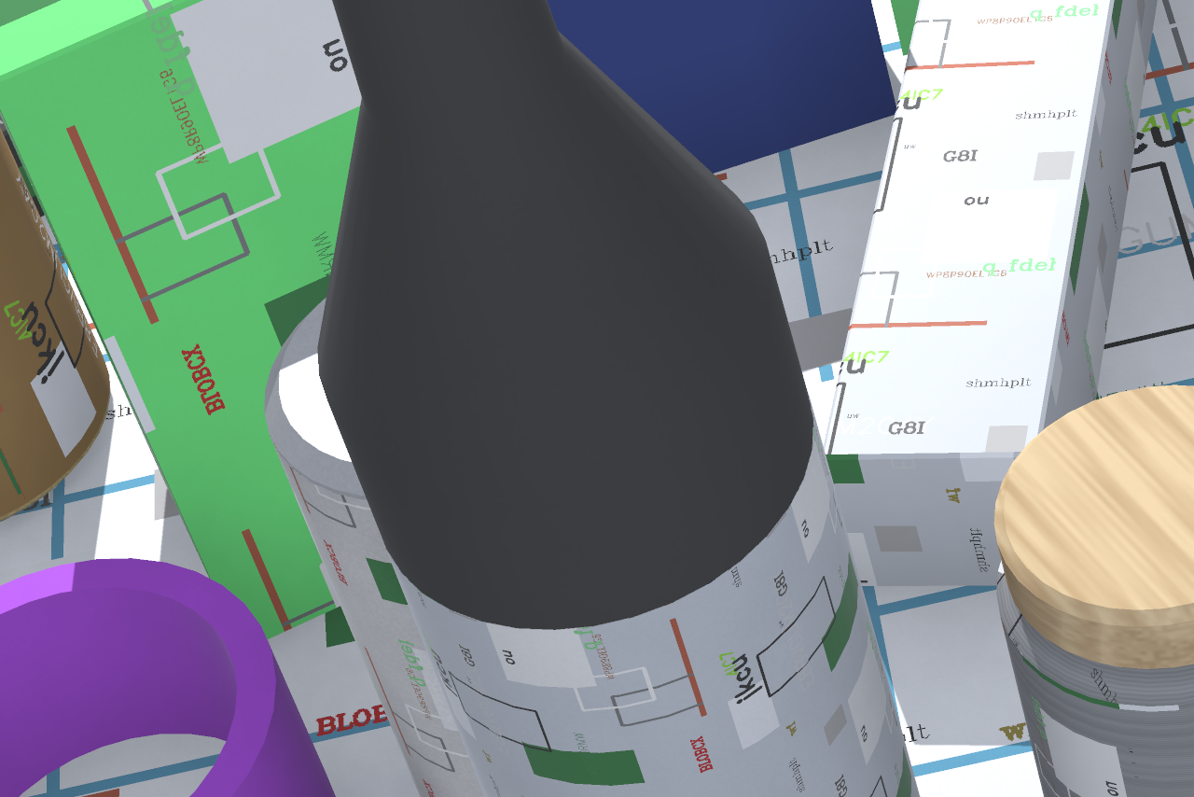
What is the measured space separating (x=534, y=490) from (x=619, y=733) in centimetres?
6.0

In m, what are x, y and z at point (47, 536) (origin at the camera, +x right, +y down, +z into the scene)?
(-0.127, 0.032, 0.901)

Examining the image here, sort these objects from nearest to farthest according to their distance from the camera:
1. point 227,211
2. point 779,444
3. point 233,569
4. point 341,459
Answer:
point 779,444, point 341,459, point 227,211, point 233,569

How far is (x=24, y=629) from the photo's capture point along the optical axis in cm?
82.1

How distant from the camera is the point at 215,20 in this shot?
0.755m

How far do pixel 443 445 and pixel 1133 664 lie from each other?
13.3cm

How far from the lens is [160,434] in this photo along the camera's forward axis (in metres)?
0.813

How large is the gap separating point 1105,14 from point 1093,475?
22.4cm

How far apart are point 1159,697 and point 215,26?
22.8cm

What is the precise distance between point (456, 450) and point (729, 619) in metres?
0.060

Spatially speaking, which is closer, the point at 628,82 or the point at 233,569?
the point at 233,569

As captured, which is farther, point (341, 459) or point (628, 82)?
point (628, 82)

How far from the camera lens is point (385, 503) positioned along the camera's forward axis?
2.081ft

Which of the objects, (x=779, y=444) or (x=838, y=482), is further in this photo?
(x=838, y=482)

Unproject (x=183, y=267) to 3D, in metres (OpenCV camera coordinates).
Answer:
(-0.083, -0.026, 0.789)

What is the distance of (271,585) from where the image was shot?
2.790 feet

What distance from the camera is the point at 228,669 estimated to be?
812 mm

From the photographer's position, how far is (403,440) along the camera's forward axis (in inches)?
24.26

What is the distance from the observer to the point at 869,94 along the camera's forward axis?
930 millimetres

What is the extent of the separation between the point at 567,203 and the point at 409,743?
0.209 metres

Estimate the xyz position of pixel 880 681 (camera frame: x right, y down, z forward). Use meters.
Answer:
(0.050, 0.050, 0.695)

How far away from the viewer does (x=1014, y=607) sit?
688mm

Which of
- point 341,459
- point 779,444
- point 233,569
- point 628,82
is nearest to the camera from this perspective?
point 779,444
